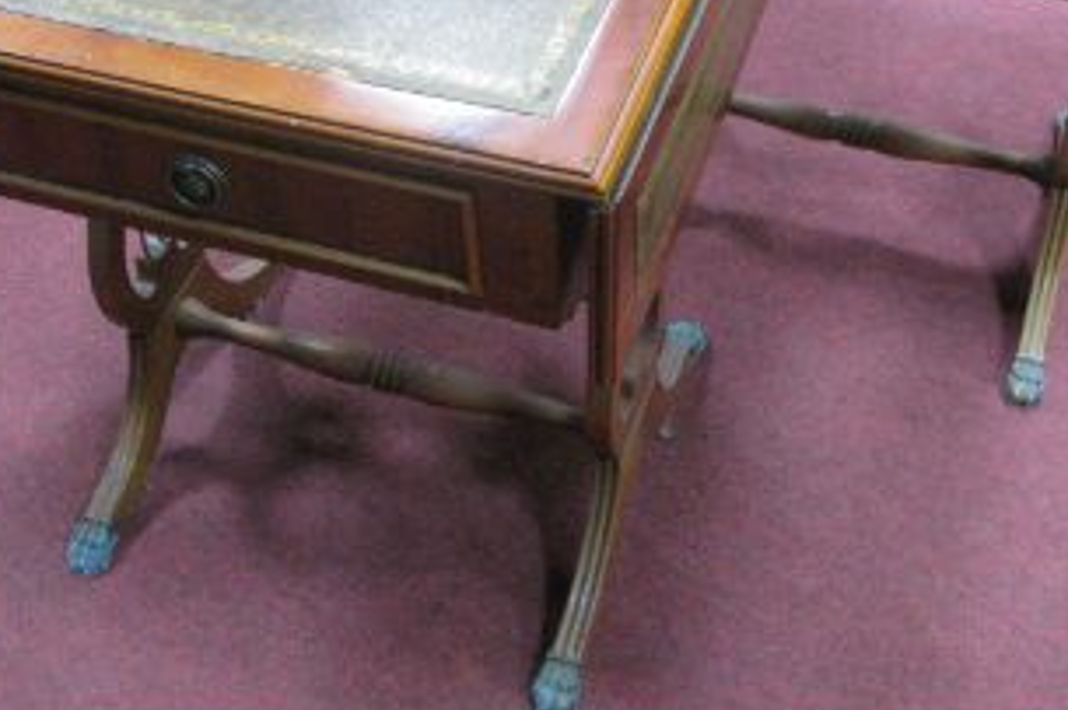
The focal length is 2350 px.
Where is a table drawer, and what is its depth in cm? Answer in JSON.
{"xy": [236, 187], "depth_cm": 130.8}
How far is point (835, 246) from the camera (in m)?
1.931
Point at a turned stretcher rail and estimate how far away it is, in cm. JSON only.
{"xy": [379, 368], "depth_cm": 166.1}
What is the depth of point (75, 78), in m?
1.267
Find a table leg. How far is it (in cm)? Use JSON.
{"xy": [607, 512], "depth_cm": 162.8}
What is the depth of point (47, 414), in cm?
177.7
